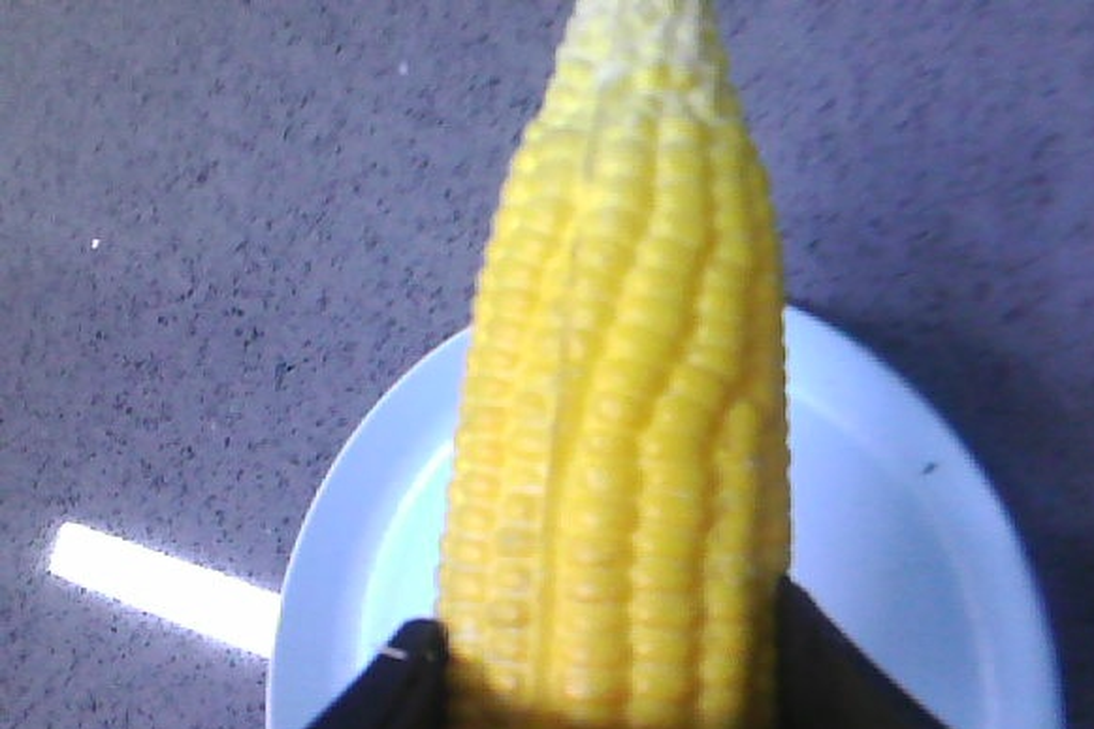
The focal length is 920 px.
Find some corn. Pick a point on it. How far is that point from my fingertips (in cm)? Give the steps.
Where the fingertips would meet: pixel (620, 684), depth ≈ 11.7 cm
Corn: pixel (616, 532), depth ≈ 9.2 cm
Ahead = object depth − fingertip depth = 9.2 − 11.7 = -2.5 cm
Right of the fingertips ≈ -0.1 cm
Down from the fingertips ≈ -2.2 cm
Distance = √(ahead² + right² + down²) = √((-2.5)² + (-0.1)² + (-2.2)²) = 3.3 cm
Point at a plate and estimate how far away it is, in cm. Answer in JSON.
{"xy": [906, 550], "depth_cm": 19.2}
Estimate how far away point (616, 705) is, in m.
0.089
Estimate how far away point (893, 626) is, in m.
0.191
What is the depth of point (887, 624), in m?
0.192
